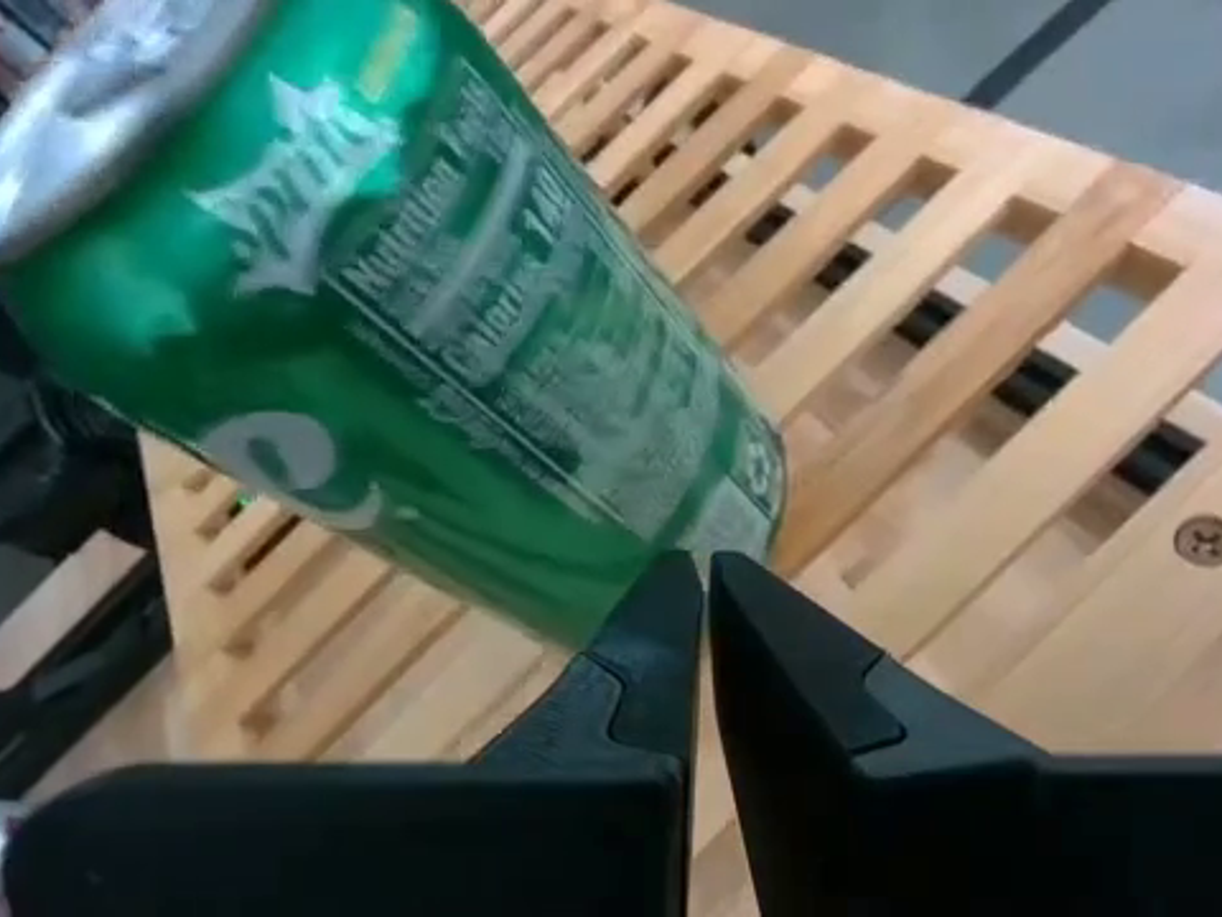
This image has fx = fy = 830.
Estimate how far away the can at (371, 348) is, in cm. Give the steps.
Actual span ≈ 5.8 cm
Opposite edges: (288, 502), (517, 79)
Apparent span = √((517 - 288)² + (502 - 79)²) = 481 px
Depth = focal length × actual span / apparent span = 830 × 5.8 / 481 = 10.0 cm
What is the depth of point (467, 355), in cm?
9.6
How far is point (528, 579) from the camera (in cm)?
12.4
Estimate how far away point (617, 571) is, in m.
0.128
